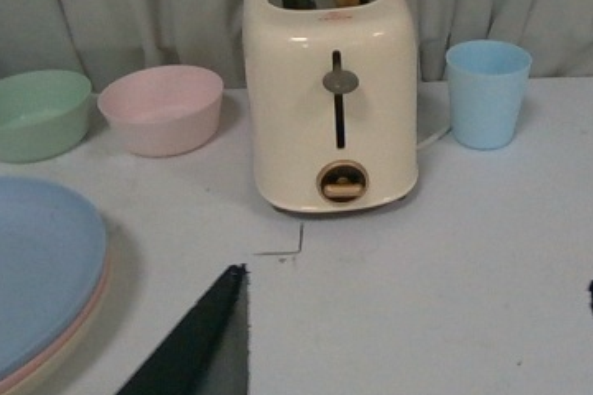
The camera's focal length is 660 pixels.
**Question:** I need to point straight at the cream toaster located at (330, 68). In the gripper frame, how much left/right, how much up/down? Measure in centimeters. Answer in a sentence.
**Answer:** The alignment correction needed for the cream toaster located at (330, 68) in the gripper's own frame is 1.6 cm to the left and 12.4 cm down.

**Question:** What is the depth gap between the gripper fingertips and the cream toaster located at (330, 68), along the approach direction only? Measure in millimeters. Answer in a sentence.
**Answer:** Along where the gripper points, the separation between its tips and the cream toaster located at (330, 68) is 337 mm.

